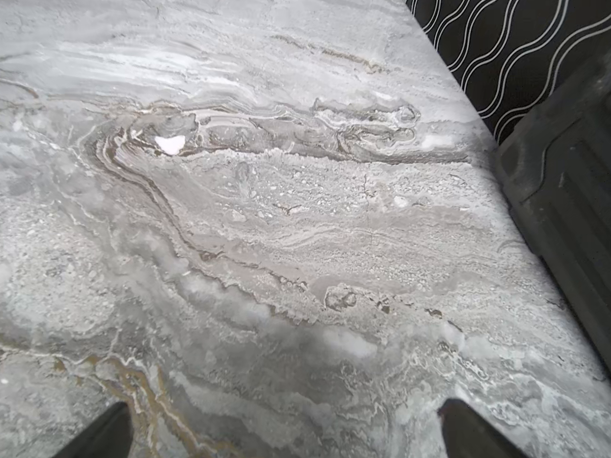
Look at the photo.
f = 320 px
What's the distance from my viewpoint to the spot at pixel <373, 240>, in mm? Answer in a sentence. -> In camera coordinates, the spot at pixel <373, 240> has a depth of 229 mm.
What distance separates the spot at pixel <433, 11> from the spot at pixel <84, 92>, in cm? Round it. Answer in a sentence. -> The actual distance between the spot at pixel <433, 11> and the spot at pixel <84, 92> is close to 42 cm.
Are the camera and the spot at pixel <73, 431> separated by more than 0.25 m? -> No
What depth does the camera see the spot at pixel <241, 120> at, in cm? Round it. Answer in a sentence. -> The spot at pixel <241, 120> has a depth from the camera of 26 cm.
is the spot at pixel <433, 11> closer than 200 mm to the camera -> No
